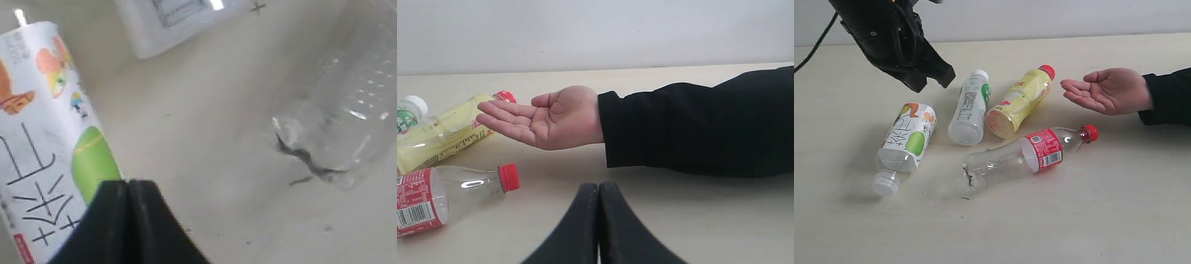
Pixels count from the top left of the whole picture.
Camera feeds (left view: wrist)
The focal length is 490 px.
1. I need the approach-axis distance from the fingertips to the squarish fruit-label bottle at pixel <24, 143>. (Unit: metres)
Approximately 0.109 metres.
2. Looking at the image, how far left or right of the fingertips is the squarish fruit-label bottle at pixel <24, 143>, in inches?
Something like 2.0 inches left.
